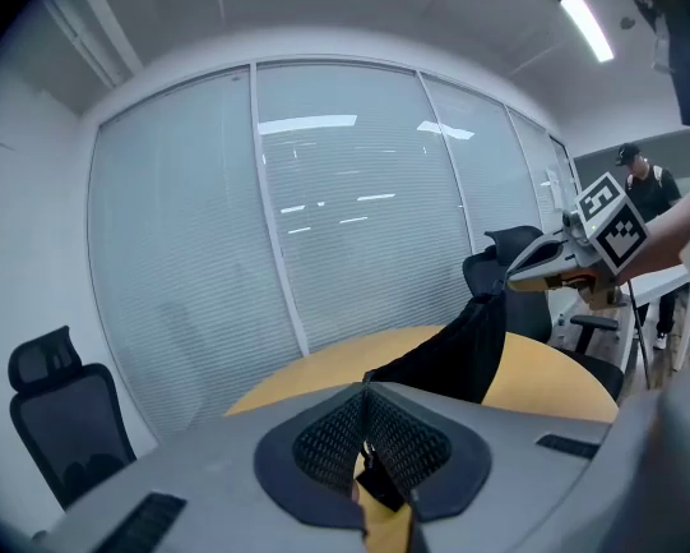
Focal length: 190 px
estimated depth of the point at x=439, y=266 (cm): 99.0
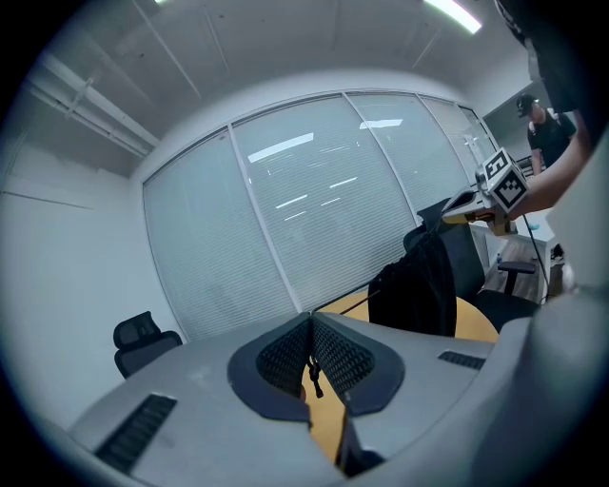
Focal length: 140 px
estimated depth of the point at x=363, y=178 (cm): 95.9
